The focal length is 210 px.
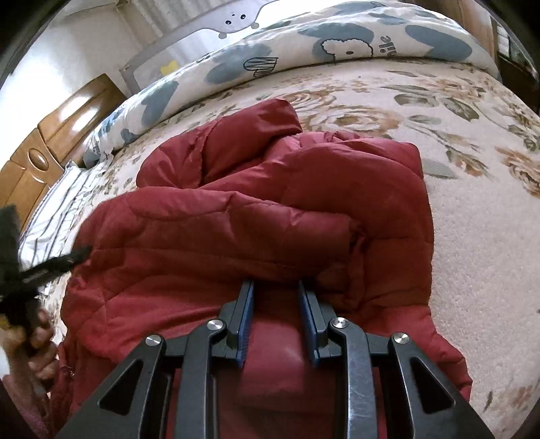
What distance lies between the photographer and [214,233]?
0.11 metres

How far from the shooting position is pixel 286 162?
0.12m

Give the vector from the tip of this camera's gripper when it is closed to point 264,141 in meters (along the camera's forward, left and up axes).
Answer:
(0.082, 0.012, 0.134)

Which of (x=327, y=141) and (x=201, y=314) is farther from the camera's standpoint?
(x=327, y=141)

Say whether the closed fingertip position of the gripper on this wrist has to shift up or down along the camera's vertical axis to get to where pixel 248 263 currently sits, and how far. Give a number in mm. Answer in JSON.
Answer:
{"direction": "up", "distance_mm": 19}

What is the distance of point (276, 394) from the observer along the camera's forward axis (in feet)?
0.23

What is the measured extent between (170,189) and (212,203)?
4.6cm

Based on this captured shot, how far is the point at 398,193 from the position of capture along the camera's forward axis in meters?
0.09

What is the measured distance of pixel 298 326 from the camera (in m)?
0.10

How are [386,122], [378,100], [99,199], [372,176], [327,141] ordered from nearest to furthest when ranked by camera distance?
1. [372,176]
2. [327,141]
3. [386,122]
4. [378,100]
5. [99,199]

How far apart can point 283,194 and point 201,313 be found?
0.278 ft

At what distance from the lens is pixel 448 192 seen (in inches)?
5.81

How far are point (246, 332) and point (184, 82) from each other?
77.5 centimetres

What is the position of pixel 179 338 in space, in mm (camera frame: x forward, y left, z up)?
(72, 39, -45)

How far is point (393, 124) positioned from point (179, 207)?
27.8 centimetres

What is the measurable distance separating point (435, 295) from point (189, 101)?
31.34 inches

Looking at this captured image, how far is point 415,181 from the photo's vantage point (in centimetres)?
9.6

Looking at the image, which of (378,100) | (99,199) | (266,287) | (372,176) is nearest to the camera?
(372,176)

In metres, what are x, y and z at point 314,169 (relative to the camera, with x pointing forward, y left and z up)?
(0.109, -0.022, 0.034)

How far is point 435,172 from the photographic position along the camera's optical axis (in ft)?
0.54

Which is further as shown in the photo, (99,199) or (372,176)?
(99,199)

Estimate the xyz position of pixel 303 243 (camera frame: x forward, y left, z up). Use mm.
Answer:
(102, -15, -6)

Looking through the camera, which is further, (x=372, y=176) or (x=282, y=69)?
(x=282, y=69)

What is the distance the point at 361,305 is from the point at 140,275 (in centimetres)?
14.8

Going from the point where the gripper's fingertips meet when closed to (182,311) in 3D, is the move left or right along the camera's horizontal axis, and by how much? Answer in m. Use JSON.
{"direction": "left", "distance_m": 0.058}

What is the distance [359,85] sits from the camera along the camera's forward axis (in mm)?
313

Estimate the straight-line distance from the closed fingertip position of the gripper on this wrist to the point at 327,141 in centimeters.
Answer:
14.5
